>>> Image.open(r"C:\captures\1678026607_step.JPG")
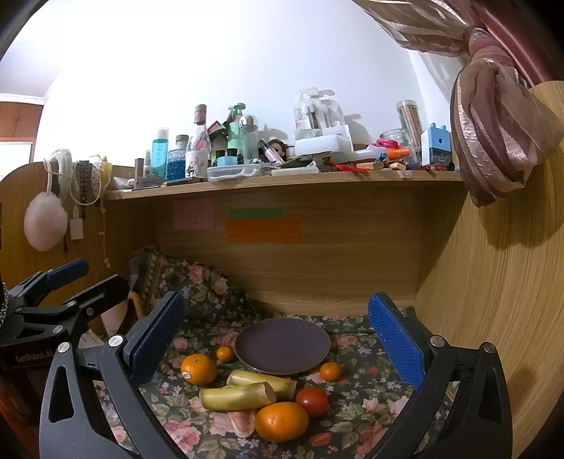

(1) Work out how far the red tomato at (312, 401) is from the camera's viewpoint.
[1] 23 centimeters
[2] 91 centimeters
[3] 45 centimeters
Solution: [1] 23 centimeters
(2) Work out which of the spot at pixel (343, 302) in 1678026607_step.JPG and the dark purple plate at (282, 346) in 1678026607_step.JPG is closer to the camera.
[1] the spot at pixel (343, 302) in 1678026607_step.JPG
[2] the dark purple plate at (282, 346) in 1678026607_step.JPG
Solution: [2] the dark purple plate at (282, 346) in 1678026607_step.JPG
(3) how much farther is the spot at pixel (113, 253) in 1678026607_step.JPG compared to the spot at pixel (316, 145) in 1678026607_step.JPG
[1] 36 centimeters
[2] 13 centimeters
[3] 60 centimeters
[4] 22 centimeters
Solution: [2] 13 centimeters
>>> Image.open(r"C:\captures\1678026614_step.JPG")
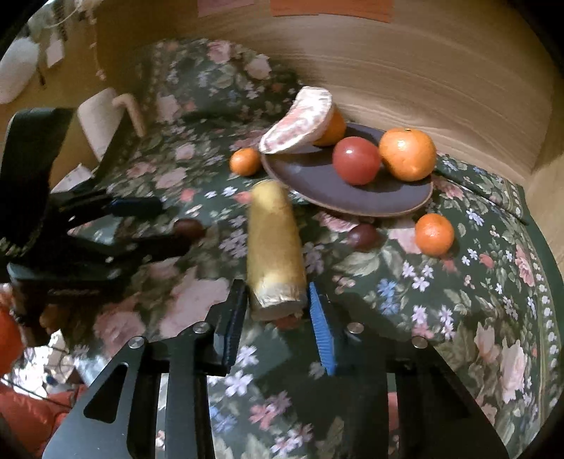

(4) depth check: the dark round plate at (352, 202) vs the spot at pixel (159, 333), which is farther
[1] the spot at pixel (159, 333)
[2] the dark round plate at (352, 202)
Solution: [2] the dark round plate at (352, 202)
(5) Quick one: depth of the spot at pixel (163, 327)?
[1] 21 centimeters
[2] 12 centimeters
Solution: [2] 12 centimeters
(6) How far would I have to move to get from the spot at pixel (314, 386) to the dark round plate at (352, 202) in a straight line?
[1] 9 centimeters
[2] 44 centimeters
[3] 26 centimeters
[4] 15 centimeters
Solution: [4] 15 centimeters
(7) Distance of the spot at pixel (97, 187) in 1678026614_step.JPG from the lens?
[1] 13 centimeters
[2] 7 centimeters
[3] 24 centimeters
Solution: [3] 24 centimeters
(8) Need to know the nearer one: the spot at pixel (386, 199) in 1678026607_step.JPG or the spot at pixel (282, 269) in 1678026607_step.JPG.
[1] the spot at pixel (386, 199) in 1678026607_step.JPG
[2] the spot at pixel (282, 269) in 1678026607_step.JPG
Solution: [1] the spot at pixel (386, 199) in 1678026607_step.JPG
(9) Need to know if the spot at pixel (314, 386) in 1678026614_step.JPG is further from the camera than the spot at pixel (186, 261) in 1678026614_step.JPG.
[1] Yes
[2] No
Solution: [2] No
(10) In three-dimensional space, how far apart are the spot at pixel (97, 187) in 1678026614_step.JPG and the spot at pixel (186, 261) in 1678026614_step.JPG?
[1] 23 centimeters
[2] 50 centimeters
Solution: [1] 23 centimeters
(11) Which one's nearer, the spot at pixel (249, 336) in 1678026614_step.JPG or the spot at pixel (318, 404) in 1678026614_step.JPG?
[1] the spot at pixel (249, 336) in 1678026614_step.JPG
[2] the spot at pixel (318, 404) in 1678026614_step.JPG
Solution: [2] the spot at pixel (318, 404) in 1678026614_step.JPG
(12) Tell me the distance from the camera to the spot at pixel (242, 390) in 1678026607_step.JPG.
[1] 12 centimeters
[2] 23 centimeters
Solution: [2] 23 centimeters
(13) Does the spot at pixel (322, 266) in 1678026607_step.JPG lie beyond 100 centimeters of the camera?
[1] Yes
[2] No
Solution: [2] No
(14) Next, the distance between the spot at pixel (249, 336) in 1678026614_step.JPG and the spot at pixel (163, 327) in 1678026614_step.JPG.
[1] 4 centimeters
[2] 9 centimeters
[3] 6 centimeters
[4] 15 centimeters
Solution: [3] 6 centimeters
